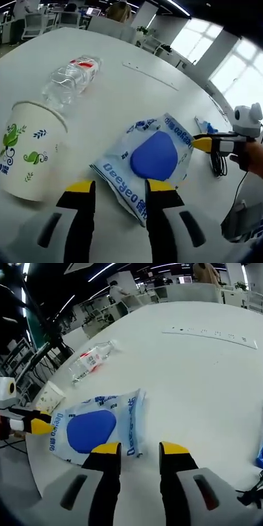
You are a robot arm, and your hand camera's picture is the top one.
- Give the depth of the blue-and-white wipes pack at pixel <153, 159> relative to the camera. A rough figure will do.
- 17 centimetres
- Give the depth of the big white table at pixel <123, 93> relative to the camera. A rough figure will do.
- 25 centimetres
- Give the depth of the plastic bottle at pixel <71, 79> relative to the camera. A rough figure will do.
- 14 centimetres
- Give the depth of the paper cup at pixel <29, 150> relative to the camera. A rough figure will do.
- 6 centimetres
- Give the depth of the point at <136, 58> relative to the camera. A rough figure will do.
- 50 centimetres
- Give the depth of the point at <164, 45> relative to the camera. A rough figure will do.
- 261 centimetres
